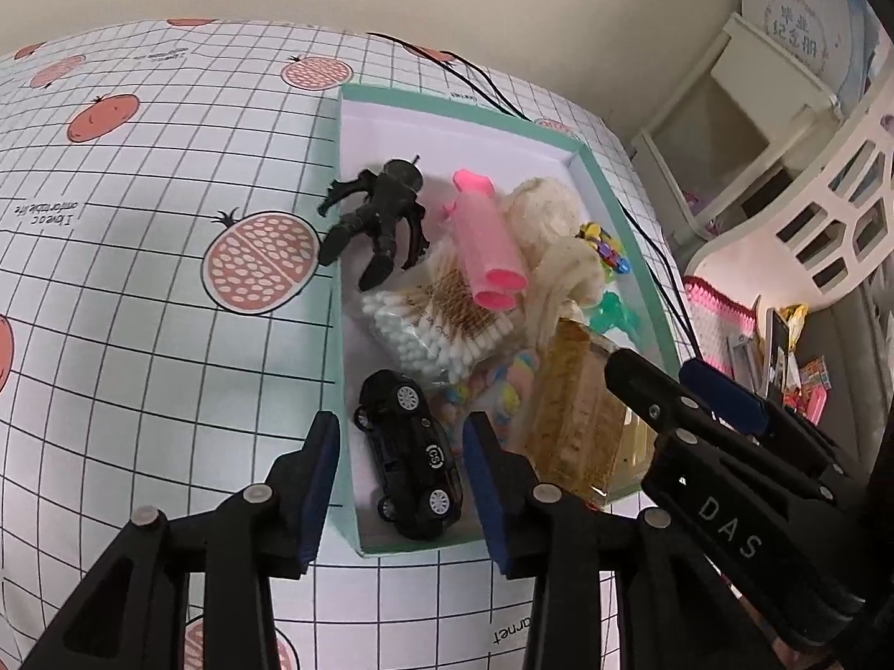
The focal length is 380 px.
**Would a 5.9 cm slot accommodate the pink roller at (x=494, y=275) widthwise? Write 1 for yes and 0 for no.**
1

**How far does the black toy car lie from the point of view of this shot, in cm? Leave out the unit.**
14.3

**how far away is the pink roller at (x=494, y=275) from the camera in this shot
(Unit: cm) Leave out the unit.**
15.4

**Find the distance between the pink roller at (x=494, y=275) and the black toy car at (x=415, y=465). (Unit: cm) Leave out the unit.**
8.3

